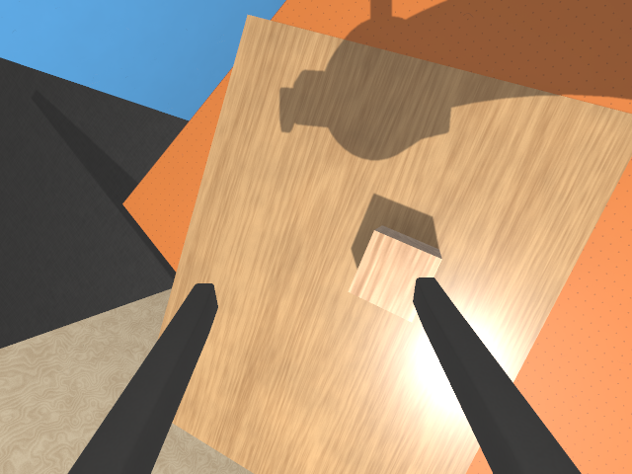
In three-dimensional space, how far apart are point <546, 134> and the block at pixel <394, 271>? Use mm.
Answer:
161 mm
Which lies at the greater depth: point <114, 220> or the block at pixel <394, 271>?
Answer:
point <114, 220>
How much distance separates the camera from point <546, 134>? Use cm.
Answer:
27.5 cm
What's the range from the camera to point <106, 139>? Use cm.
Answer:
119.1 cm
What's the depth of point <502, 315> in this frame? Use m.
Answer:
0.297 m
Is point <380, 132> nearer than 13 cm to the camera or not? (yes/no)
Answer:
no
